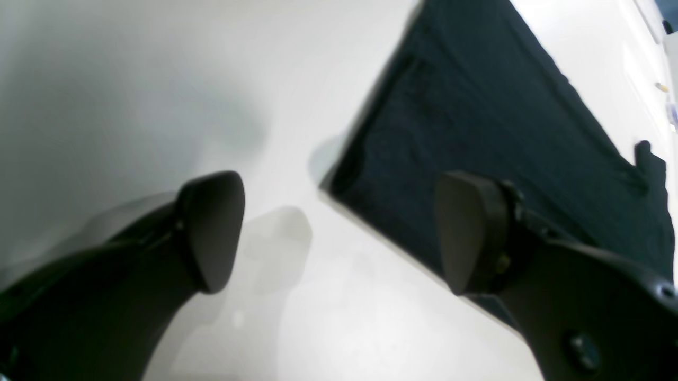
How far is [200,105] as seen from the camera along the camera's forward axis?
0.155m

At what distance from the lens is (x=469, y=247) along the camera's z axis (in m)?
0.077

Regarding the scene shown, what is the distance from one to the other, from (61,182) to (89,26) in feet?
0.262

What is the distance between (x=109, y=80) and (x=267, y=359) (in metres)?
0.159

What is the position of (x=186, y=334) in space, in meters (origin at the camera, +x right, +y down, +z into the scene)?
(-0.073, 0.065, 0.132)

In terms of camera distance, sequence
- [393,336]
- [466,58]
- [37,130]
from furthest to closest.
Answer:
[466,58] > [393,336] > [37,130]

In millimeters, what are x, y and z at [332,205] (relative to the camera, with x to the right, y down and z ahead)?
(-8, 7, 176)

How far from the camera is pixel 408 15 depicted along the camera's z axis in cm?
23.0

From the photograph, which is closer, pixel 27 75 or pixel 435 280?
pixel 27 75

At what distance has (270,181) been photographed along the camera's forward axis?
16.3cm

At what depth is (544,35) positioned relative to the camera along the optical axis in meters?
0.365

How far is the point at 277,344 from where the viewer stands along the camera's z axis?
0.148m

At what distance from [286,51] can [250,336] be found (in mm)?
166

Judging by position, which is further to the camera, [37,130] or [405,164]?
[405,164]

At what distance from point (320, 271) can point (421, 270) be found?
71mm

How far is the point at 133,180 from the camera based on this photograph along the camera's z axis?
13.7cm

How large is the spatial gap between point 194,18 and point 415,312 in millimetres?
221

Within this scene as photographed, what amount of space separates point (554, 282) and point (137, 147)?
0.561 feet

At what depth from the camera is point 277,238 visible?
15.9 cm

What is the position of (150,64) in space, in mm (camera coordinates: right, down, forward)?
(-101, -67, 149)

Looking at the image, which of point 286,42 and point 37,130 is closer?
point 37,130

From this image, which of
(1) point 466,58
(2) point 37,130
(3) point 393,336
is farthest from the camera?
(1) point 466,58

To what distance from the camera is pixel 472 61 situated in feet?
0.847
